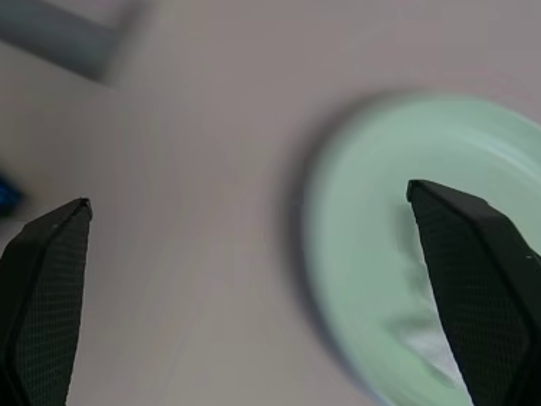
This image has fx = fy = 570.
**Question:** For the log: distance between the point at <528, 295> and the point at <158, 292>?
A) 8.3 inches
B) 13.9 inches
C) 23.3 inches
**Answer:** A

**Question:** How far is the point at <123, 303> from where the picture was taken?
A) 10.7 inches
B) 7.0 inches
**Answer:** A

**Question:** Let me know whether the point at <528, 295> is farther from the camera than 7.3 inches.
A) No
B) Yes
**Answer:** A

**Question:** Which object, the point at <347, 30> or the point at <117, 341>, has more distance to the camera?
A) the point at <347, 30>
B) the point at <117, 341>
**Answer:** A

